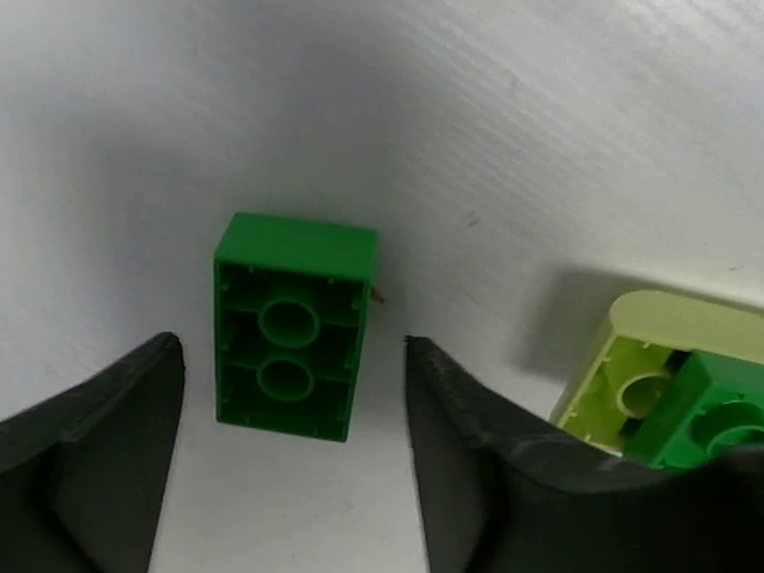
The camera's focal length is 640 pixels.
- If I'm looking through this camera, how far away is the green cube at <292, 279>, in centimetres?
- 13.3 cm, roughly.
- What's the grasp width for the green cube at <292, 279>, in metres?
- I'd put it at 0.031 m.
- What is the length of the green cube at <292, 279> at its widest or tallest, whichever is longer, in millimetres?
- close to 50 mm
